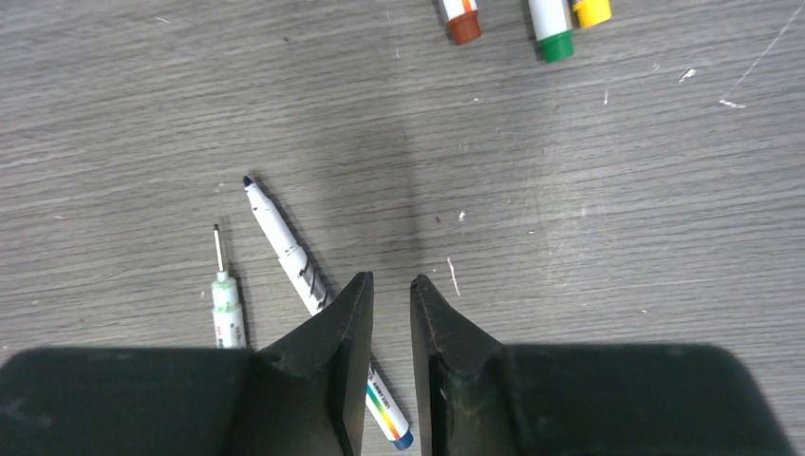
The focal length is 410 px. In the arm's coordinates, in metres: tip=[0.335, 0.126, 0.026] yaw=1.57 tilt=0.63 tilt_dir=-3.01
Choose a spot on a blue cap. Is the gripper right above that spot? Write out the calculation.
Blue cap: pixel (406, 437)
Going straight down, the gripper lands at: (392, 270)
Error right in the picture ≈ 0.006 m
Error up in the picture ≈ -0.077 m
Picture right, in the arm's axes = (cos(yaw), sin(yaw)) = (cos(1.57), sin(1.57)) = (0.001, 1.000)
Picture up, in the arm's axes = (-sin(yaw), cos(yaw)) = (-1.000, 0.001)
Move = error right × picture right + error up × picture up = 0.006 × (0.001, 1.000) + (-0.077) × (-1.000, 0.001) = (0.077, 0.006) m
Goal = tip + move = (0.335, 0.126) + (0.077, 0.006) = (0.412, 0.132) m
Length of the move = √(0.077² + 0.006²) = 0.077 m
Lined up (within 0.02 m)? 0.077 ≥ 0.02, so no
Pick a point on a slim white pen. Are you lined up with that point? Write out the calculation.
Slim white pen: pixel (291, 256)
Going straight down, the gripper lands at: (392, 270)
Error right in the picture ≈ -0.038 m
Error up in the picture ≈ 0.007 m
Picture right, in the arm's axes = (cos(yaw), sin(yaw)) = (cos(1.57), sin(1.57)) = (0.001, 1.000)
Picture up, in the arm's axes = (-sin(yaw), cos(yaw)) = (-1.000, 0.001)
Move = error right × picture right + error up × picture up = -0.038 × (0.001, 1.000) + 0.007 × (-1.000, 0.001) = (-0.007, -0.038) m
Goal = tip + move = (0.335, 0.126) + (-0.007, -0.038) = (0.328, 0.088) m
Length of the move = √((-0.007)² + (-0.038)²) = 0.039 m
Lined up (within 0.02 m)? 0.039 ≥ 0.02, so no
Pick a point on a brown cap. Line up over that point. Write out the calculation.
Brown cap: pixel (465, 28)
Going straight down, the gripper lands at: (392, 270)
Error right in the picture ≈ 0.025 m
Error up in the picture ≈ 0.085 m
Picture right, in the arm's axes = (cos(yaw), sin(yaw)) = (cos(1.57), sin(1.57)) = (0.001, 1.000)
Picture up, in the arm's axes = (-sin(yaw), cos(yaw)) = (-1.000, 0.001)
Move = error right × picture right + error up × picture up = 0.025 × (0.001, 1.000) + 0.085 × (-1.000, 0.001) = (-0.085, 0.025) m
Goal = tip + move = (0.335, 0.126) + (-0.085, 0.025) = (0.250, 0.151) m
Length of the move = √((-0.085)² + 0.025²) = 0.089 m
Lined up to begin with (within 0.02 m)? 0.089 ≥ 0.02, so no
